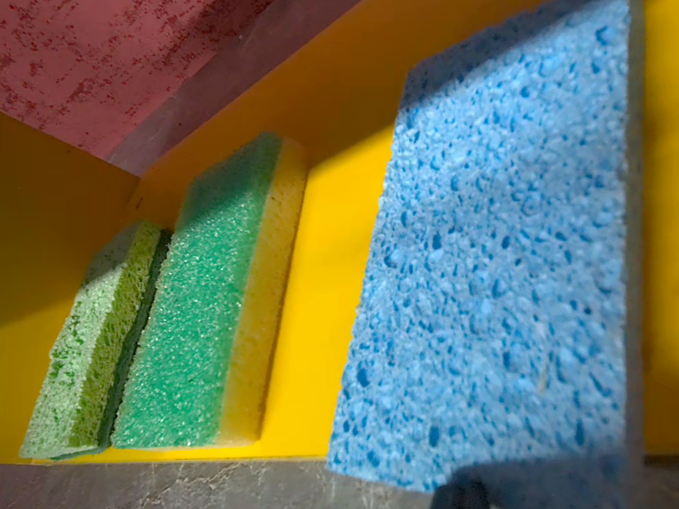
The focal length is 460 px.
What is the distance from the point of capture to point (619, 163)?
0.275 feet

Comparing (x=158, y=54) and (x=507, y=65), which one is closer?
(x=507, y=65)

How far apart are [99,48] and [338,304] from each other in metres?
0.461

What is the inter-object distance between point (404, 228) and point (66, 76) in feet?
1.778

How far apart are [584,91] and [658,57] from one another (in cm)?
2.4

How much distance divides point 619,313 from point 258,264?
0.442 ft

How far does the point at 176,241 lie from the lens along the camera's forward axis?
0.234 meters

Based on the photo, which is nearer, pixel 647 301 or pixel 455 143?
pixel 647 301

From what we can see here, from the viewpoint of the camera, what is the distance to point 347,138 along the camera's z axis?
19.6 centimetres

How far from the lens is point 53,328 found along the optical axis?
1.191ft

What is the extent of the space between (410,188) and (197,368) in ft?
0.321

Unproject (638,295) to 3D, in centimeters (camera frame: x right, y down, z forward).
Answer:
(5.9, 0.8, 8.1)

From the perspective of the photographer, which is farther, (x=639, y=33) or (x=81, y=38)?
(x=81, y=38)

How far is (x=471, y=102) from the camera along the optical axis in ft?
0.405

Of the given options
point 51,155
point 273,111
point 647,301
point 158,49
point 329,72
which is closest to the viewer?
point 647,301

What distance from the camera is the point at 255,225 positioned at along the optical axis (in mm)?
190

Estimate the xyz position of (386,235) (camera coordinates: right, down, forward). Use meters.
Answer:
(0.014, -0.005, 0.132)

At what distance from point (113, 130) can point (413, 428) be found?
0.616 m

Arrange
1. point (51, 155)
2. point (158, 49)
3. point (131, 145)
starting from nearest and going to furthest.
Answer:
point (51, 155) < point (158, 49) < point (131, 145)

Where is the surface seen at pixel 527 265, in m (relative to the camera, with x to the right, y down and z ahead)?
(0.041, 0.002, 0.093)

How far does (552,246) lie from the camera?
3.54 inches

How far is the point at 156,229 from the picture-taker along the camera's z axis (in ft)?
0.984

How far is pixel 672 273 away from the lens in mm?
81
